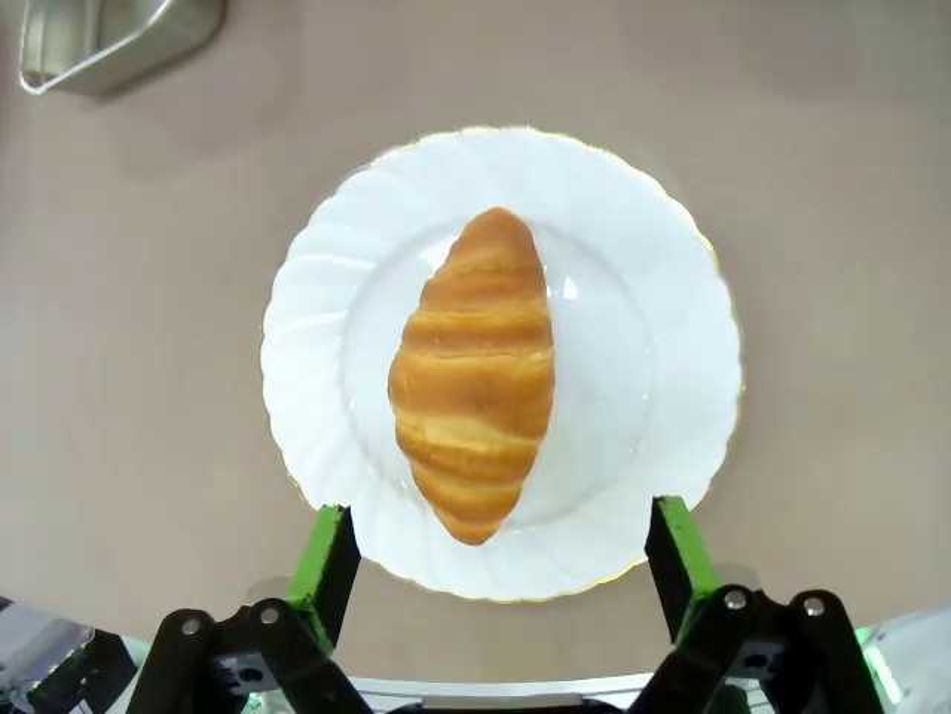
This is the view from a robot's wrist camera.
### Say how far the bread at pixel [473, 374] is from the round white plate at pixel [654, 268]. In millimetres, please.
90 mm

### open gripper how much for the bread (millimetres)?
65 mm

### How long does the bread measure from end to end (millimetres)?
123 mm

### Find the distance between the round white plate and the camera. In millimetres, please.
218 mm

